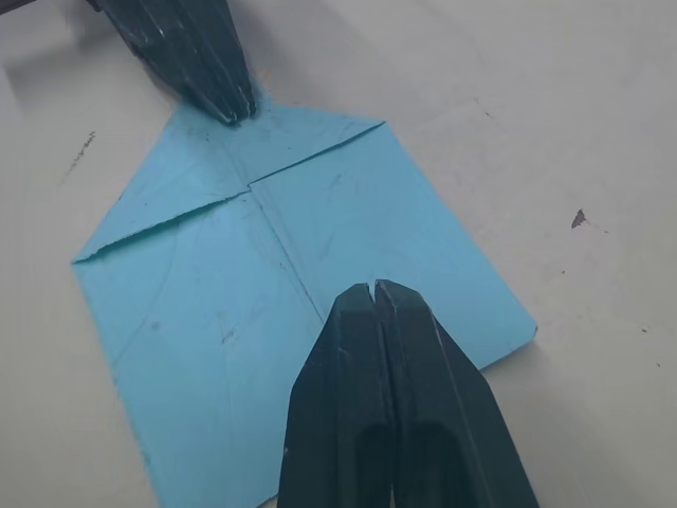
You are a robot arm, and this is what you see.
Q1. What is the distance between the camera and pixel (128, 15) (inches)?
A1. The depth is 4.8 in.

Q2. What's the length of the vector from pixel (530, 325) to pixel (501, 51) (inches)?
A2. The distance is about 4.0 in.

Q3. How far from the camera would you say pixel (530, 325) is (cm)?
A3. Estimated at 9.7 cm.

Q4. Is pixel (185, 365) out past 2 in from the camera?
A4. yes

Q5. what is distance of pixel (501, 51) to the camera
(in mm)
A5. That's 146 mm.

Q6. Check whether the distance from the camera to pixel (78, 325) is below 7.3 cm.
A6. no

